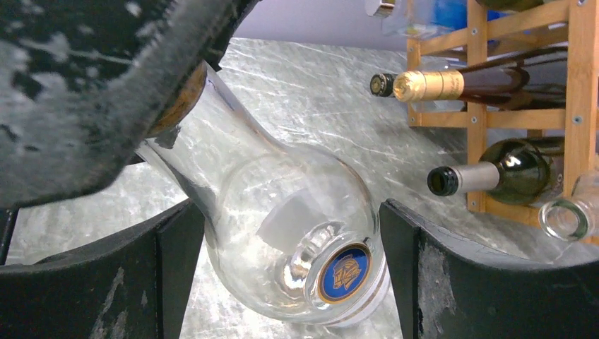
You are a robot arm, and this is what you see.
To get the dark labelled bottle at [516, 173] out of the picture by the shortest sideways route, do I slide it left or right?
right
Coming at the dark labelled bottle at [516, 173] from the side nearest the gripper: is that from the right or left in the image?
left
